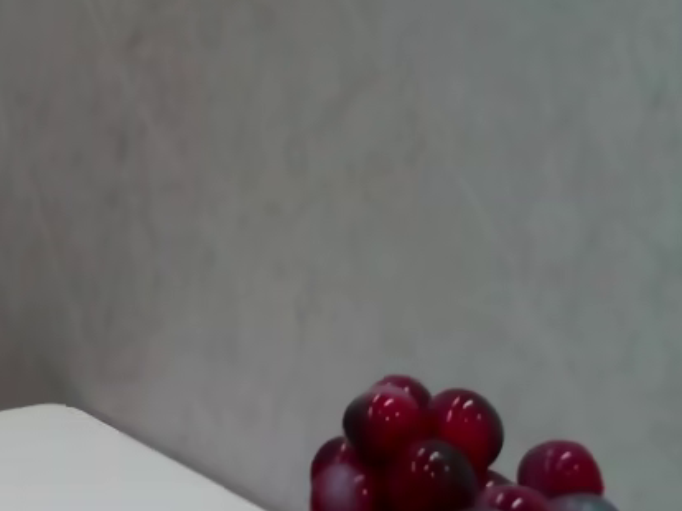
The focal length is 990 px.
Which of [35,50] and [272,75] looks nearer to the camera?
[272,75]

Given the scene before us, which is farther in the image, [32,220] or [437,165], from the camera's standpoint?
[32,220]

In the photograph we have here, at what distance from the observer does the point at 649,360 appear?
1.910ft

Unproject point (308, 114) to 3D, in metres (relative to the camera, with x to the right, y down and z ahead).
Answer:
(-0.023, -0.103, 0.726)

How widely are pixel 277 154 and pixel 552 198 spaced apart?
0.732ft

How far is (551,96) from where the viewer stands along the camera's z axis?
0.61 m

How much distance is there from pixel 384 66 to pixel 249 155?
13.7cm

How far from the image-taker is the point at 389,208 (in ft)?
2.26

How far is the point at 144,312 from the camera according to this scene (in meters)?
0.84

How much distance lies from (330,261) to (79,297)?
290mm

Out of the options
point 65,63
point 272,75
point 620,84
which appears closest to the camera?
point 620,84

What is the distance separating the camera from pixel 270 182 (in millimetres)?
751

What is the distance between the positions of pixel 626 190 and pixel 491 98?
0.10m

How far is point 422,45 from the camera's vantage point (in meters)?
0.67

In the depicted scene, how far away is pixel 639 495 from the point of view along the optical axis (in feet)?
1.93

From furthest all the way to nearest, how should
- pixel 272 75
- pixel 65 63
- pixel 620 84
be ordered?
pixel 65 63, pixel 272 75, pixel 620 84

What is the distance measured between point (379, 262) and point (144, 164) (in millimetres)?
251

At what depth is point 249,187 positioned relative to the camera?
0.77 m

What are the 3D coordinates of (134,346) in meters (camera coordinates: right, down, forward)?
(-0.179, 0.079, 0.855)

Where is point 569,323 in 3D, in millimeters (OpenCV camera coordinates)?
(137, 41, 612)

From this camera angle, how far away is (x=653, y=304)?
580mm

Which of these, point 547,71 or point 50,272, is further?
point 50,272

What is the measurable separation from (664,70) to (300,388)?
1.116 feet
